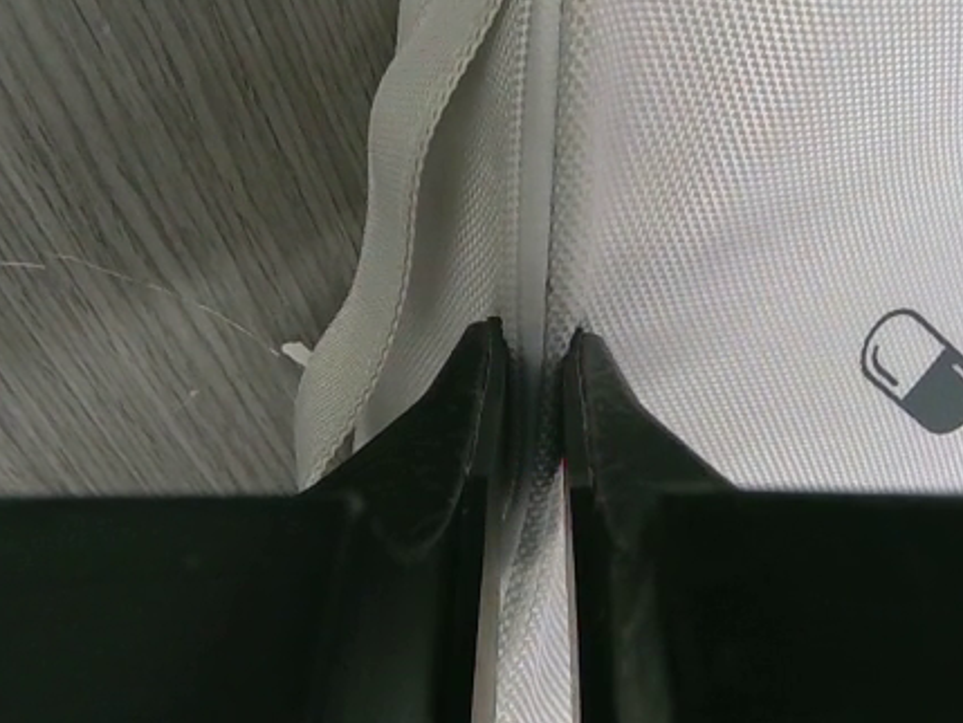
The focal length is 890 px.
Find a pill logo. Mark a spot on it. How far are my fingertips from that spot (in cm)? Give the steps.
Where the fingertips would meet: at (534, 340), depth ≈ 14.9 cm
Pill logo: at (910, 360), depth ≈ 18.0 cm
Ahead = object depth - fingertip depth = 18.0 - 14.9 = 3.1 cm
Right of the fingertips ≈ 7.6 cm
Down from the fingertips ≈ 0.8 cm
Total distance = sqrt(ahead^2 + right^2 + down^2) = sqrt(3.1^2 + 7.6^2 + 0.8^2) = 8.2 cm
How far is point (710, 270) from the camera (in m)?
0.150
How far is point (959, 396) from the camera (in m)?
0.191
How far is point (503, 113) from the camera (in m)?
0.123
